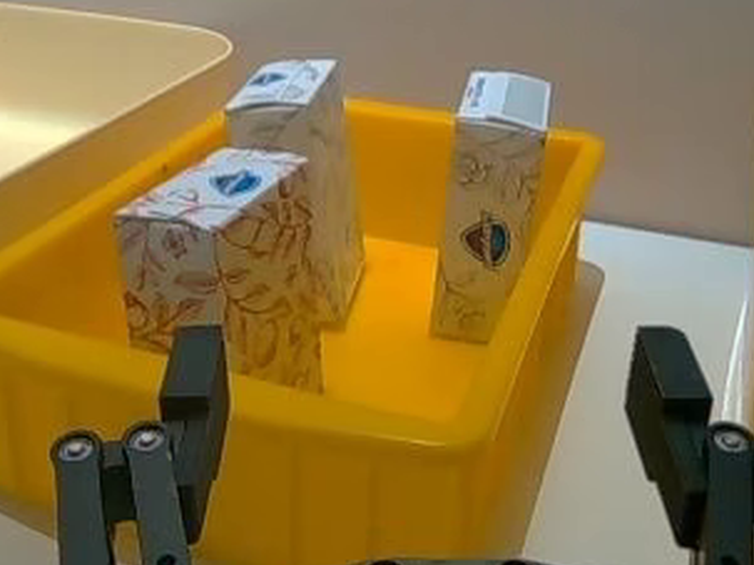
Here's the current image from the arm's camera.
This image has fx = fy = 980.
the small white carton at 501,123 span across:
1.3 inches.
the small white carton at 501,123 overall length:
4.4 inches.
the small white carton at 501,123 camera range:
14.6 inches.
